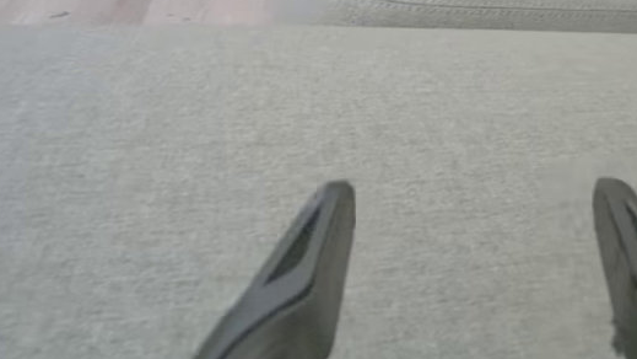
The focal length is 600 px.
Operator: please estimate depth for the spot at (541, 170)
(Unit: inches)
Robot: about 7.8 in
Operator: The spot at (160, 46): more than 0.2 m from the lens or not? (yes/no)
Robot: yes
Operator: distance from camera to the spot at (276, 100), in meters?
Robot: about 0.246 m
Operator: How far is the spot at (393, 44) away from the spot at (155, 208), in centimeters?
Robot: about 15.9 cm
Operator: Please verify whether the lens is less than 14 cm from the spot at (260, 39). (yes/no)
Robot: no
